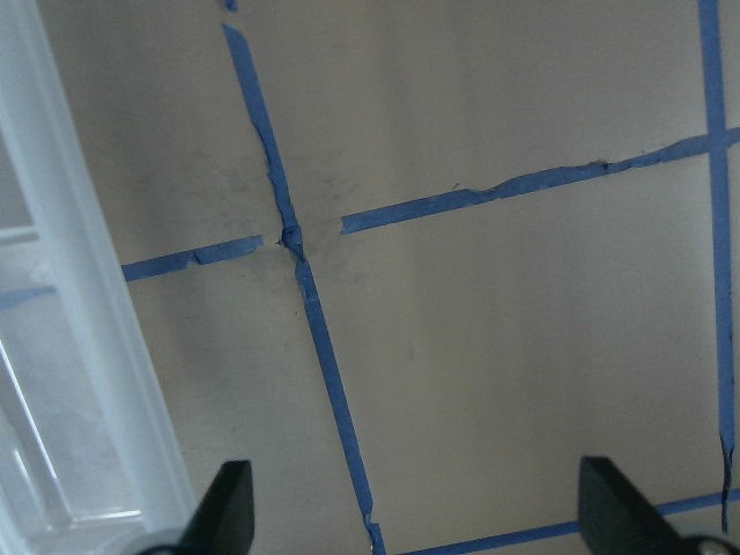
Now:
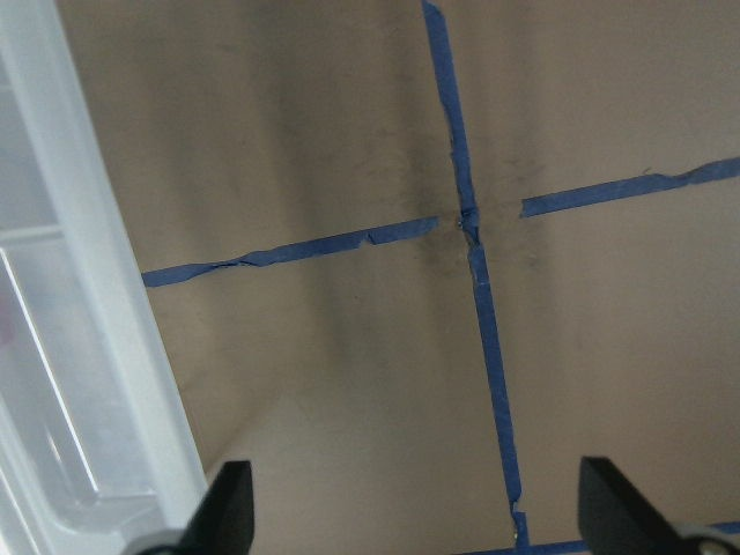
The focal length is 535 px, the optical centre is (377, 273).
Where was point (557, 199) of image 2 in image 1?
[375, 215]
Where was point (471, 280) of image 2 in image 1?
[300, 296]
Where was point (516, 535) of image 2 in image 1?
[372, 547]
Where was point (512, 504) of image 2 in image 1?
[365, 516]
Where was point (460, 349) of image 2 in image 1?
[297, 365]
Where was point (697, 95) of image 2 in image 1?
[495, 113]
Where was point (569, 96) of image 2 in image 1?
[374, 116]
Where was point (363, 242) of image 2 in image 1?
[189, 262]
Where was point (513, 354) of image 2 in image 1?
[350, 367]
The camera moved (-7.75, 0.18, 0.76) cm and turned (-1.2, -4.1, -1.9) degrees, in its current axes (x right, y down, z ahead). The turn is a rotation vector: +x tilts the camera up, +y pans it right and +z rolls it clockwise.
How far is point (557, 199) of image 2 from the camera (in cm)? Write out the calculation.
In image 1: (375, 215)
Lens distortion: small
Corrected for the turn = (375, 215) rotated by (1.2, 4.1, 1.9) degrees = (415, 204)
Disparity in x = 415 - 557 = -142 px
Pixels from centre = 415 - 377 = 38 px
Depth = (focal length * move right - pixels from centre * move ahead) / disparity = (535 * (-7.75) - 38 * 0.76) / (-142) = (-4146.25 - 28.88) / (-142) = -4175.13 / (-142) = 29.4 cm
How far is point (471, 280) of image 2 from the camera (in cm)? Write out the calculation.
In image 1: (300, 296)
Lens distortion: small
Corrected for the turn = (300, 296) rotated by (1.2, 4.1, 1.9) degrees = (338, 283)
Disparity in x = 338 - 471 = -133 px
Pixels from centre = 338 - 377 = -39 px
Depth = (focal length * move right - pixels from centre * move ahead) / disparity = (535 * (-7.75) - (-39) * 0.76) / (-133) = (-4146.25 - (-29.64)) / (-133) = -4116.61 / (-133) = 31.0 cm
